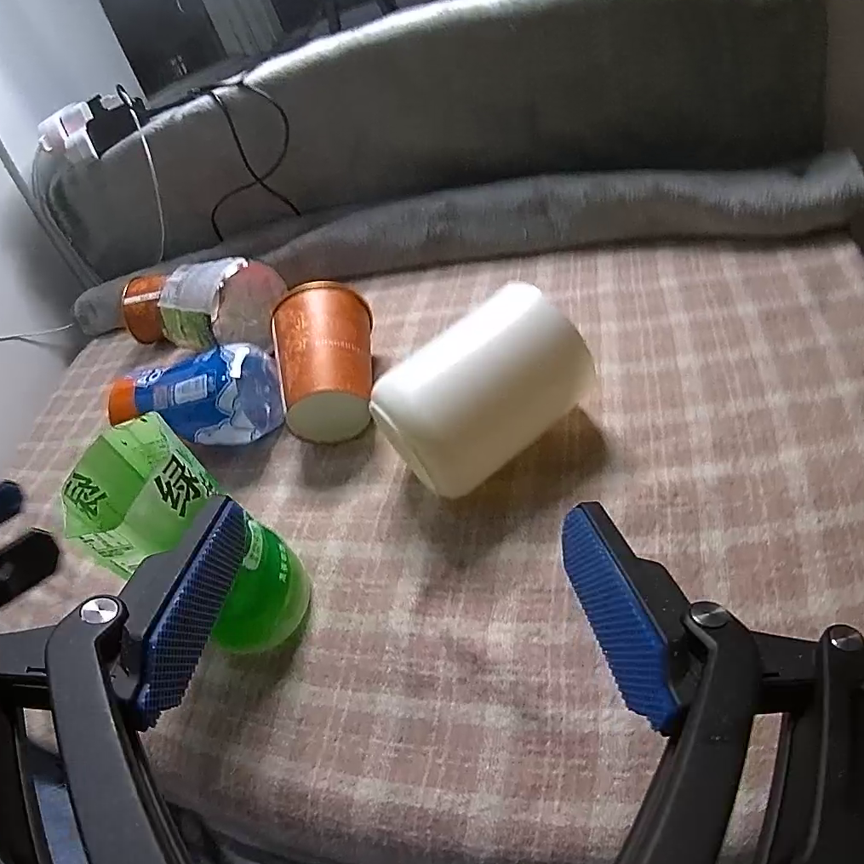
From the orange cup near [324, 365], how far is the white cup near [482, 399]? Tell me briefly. Approximately 10.6 cm.
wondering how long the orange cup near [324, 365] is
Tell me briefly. 10.3 cm end to end.
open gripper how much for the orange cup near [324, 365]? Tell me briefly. 5.7 cm wide.
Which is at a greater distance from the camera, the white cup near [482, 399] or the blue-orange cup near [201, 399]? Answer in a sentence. The farther one is the blue-orange cup.
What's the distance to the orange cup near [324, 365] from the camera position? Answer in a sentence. It's 29.6 cm away.
